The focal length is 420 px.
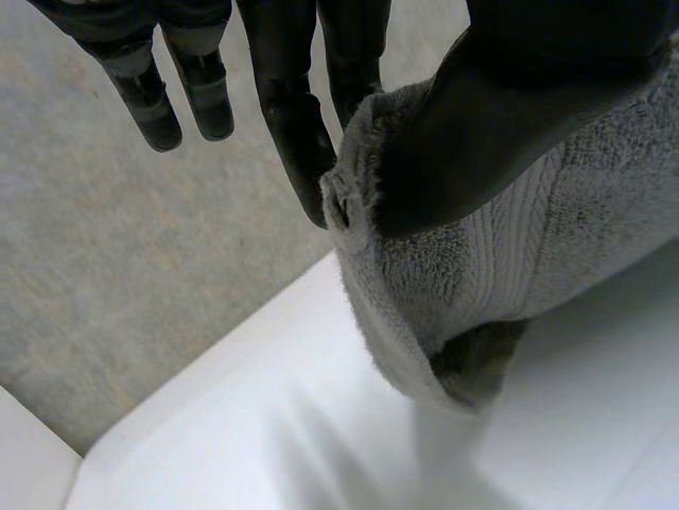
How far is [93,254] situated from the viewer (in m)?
0.57

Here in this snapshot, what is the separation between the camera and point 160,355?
2.011 ft

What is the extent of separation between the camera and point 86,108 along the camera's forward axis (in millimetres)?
544

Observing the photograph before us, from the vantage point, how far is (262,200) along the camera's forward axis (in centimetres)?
64.5

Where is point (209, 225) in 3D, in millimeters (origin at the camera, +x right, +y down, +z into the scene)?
(-195, -49, 620)

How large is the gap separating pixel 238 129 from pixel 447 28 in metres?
0.42

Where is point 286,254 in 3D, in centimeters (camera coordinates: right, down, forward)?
(-8.6, -0.7, 66.9)

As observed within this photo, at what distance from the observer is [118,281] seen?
581mm

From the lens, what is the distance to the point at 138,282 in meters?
0.59

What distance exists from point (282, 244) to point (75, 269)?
28.9 cm

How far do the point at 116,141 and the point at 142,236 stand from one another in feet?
0.43

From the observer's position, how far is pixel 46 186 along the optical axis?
21.13 inches

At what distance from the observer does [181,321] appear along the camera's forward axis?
619 millimetres

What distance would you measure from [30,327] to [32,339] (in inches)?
0.64

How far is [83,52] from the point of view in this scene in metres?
0.54

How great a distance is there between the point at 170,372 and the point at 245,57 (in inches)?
18.91

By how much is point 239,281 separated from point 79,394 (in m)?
0.27

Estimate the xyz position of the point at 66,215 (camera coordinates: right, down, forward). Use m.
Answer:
(-0.364, -0.058, 0.549)
